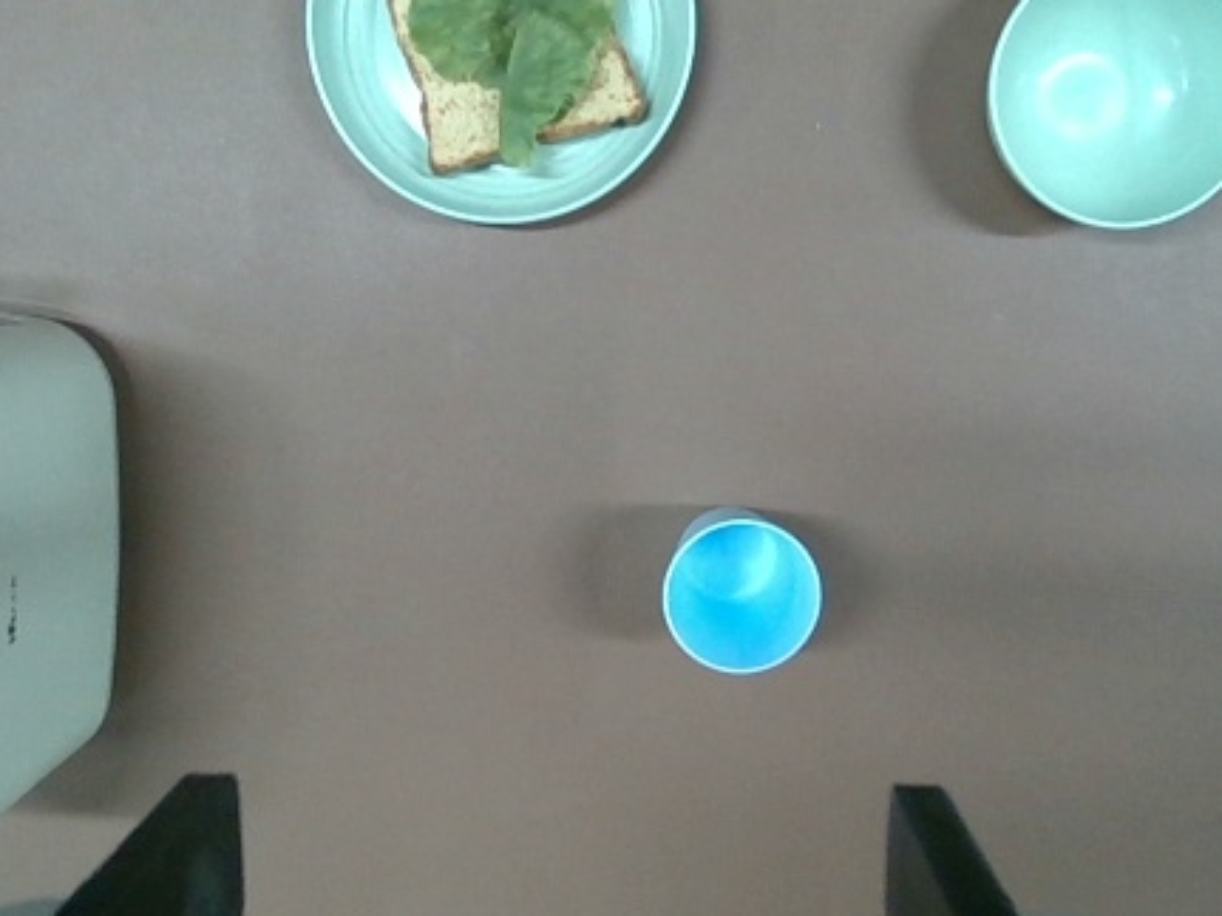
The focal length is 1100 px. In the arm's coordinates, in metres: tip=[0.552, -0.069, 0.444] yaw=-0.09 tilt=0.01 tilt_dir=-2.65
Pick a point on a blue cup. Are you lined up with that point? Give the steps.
Blue cup: at (744, 585)
Where the gripper would land: (627, 464)
Gap right in the picture ≈ 0.062 m
Gap up in the picture ≈ -0.067 m
Picture right, in the arm's axes = (cos(yaw), sin(yaw)) = (cos(-0.09), sin(-0.09)) = (0.996, -0.090)
Picture up, in the arm's axes = (-sin(yaw), cos(yaw)) = (0.090, 0.996)
Move = gap right · picture right + gap up · picture up = 0.062 · (0.996, -0.090) + (-0.067) · (0.090, 0.996) = (0.056, -0.072) m
Target = tip + move = (0.552, -0.069) + (0.056, -0.072) = (0.608, -0.141) m
Distance to move = √(0.056² + (-0.072)²) = 0.091 m
Lined up (within 0.02 m)? 0.091 ≥ 0.02, so no
